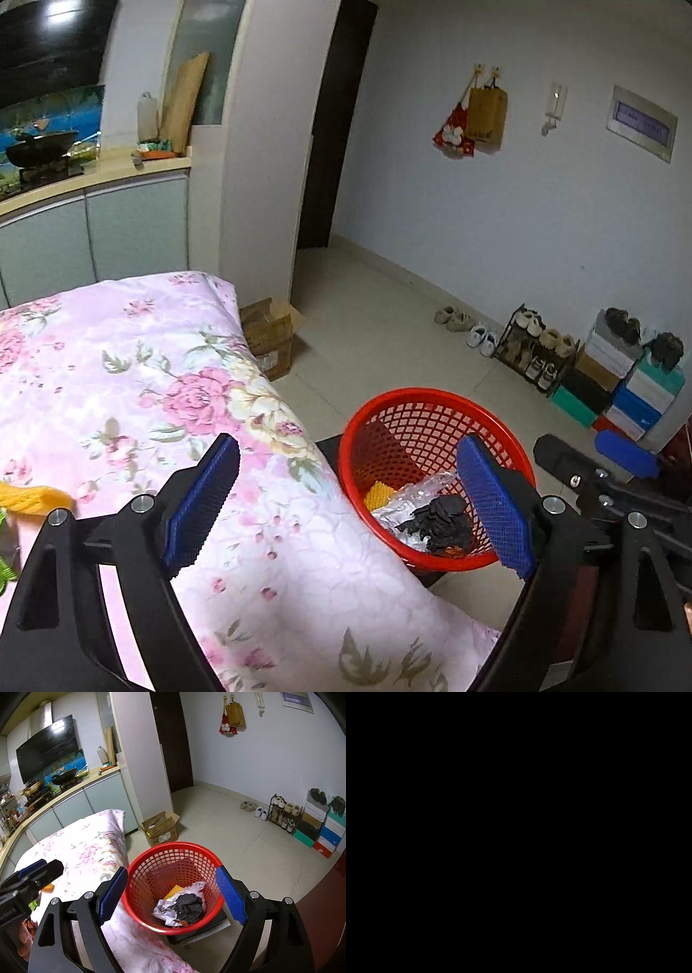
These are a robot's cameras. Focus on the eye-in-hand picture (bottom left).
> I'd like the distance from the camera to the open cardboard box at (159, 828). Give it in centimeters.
113.0 cm
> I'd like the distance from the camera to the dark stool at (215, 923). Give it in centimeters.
31.1 cm
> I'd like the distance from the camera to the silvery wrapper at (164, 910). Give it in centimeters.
29.0 cm
